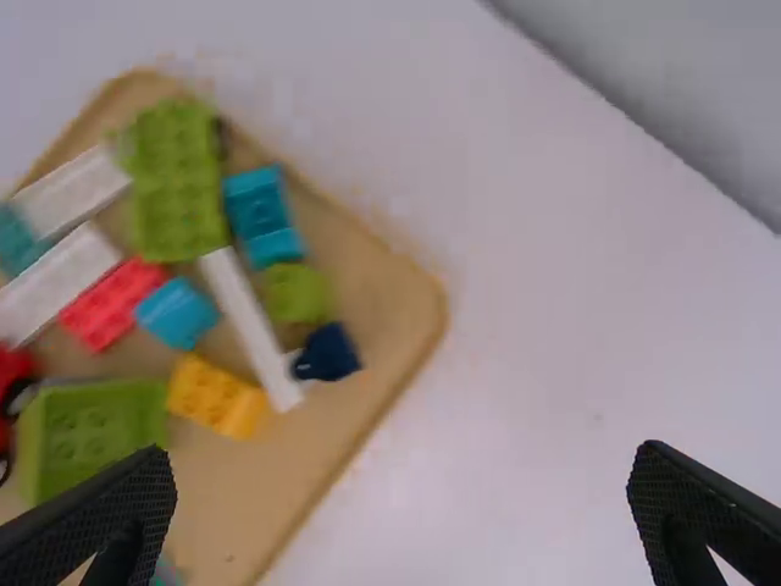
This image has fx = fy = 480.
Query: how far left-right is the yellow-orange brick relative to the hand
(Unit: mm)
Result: left: 109 millimeters
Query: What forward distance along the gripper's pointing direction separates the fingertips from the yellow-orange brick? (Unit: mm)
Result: 157 millimeters
